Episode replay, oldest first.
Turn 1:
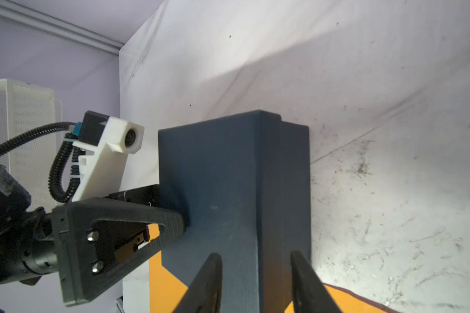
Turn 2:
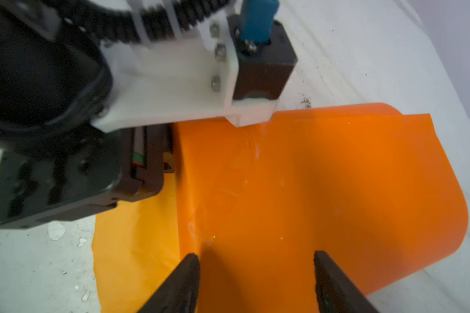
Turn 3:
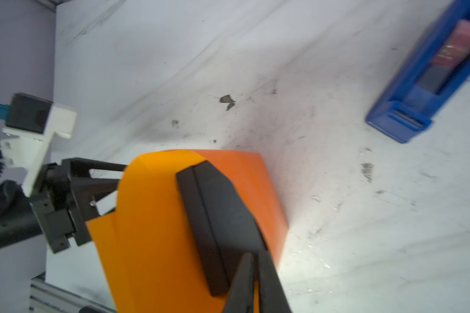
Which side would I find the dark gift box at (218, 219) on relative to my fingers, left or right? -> left
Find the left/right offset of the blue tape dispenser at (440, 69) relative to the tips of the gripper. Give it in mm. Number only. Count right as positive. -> +203
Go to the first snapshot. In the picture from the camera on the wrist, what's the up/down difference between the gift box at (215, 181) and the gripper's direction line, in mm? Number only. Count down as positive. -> -14
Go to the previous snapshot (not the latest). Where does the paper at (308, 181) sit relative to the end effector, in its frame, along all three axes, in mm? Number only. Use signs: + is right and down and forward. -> +39, -13, +47
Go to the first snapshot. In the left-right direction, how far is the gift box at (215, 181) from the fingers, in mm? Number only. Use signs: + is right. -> -25
